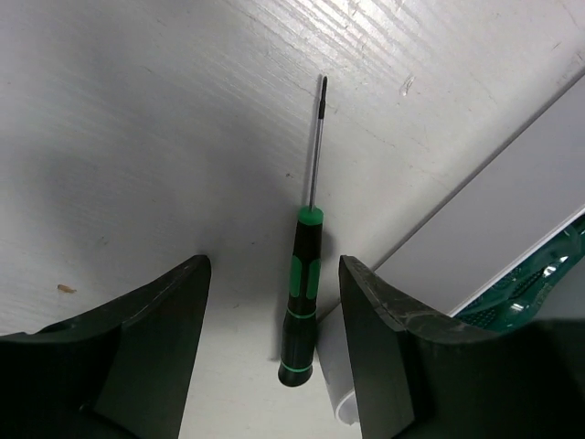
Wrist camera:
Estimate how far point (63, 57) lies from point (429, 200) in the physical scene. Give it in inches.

Roughly 5.6 inches.

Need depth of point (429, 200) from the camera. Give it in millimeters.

Roughly 154 millimeters.

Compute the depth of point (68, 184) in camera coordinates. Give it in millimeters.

Roughly 121 millimeters.

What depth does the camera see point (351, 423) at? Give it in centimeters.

Roughly 16.2 centimeters.

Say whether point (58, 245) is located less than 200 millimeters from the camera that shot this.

Yes.

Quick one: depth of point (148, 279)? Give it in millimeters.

Roughly 150 millimeters.

